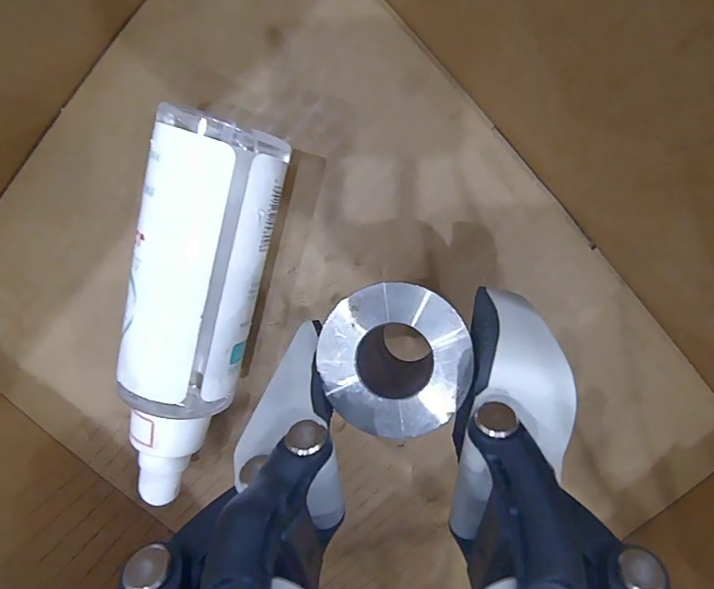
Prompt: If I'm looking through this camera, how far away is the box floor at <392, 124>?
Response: The box floor at <392, 124> sits about 16 cm away.

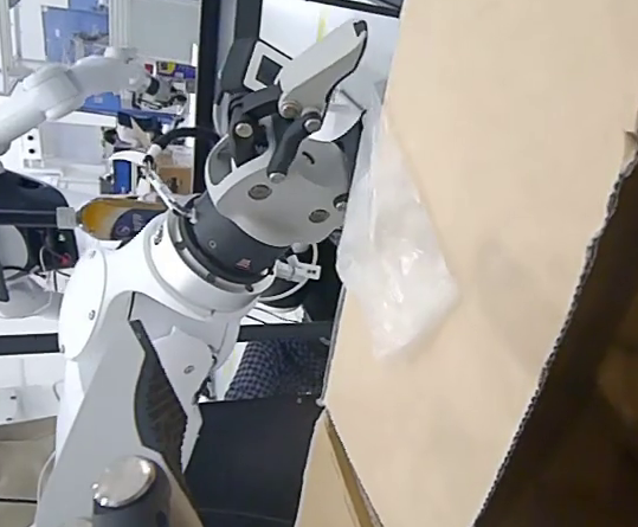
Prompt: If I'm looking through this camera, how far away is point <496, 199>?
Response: Point <496, 199> sits about 15 cm away.

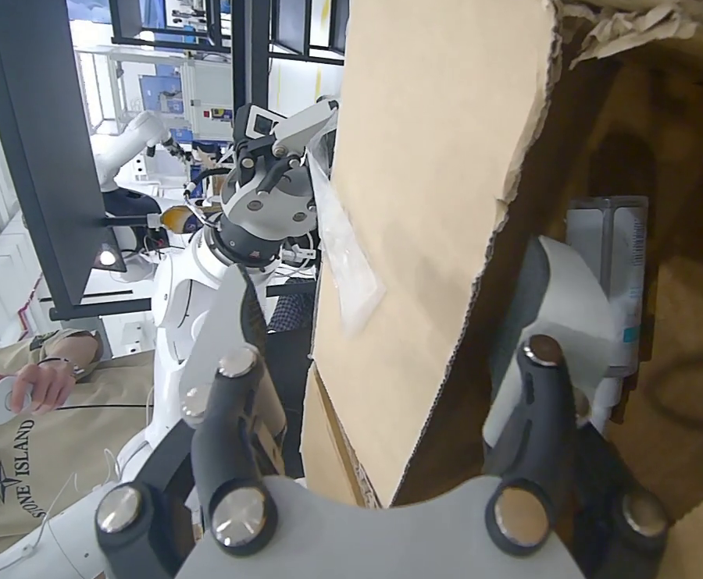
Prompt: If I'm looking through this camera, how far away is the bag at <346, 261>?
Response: The bag at <346, 261> sits about 19 cm away.

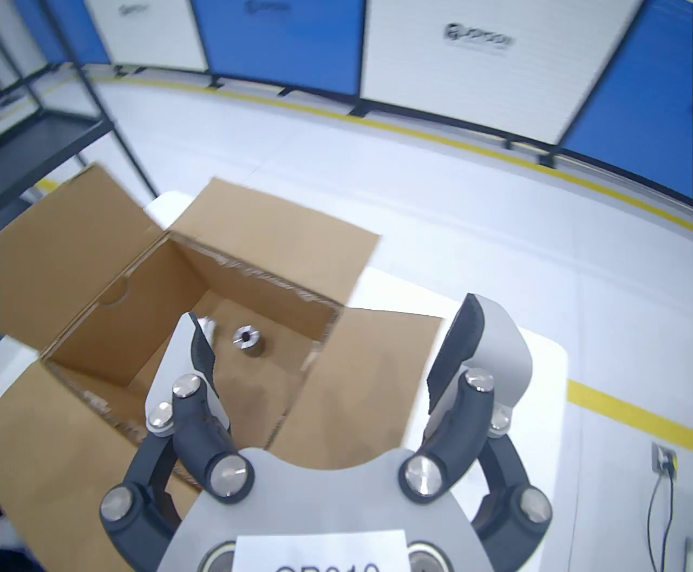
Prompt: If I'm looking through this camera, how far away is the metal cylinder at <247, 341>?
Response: The metal cylinder at <247, 341> sits about 40 cm away.

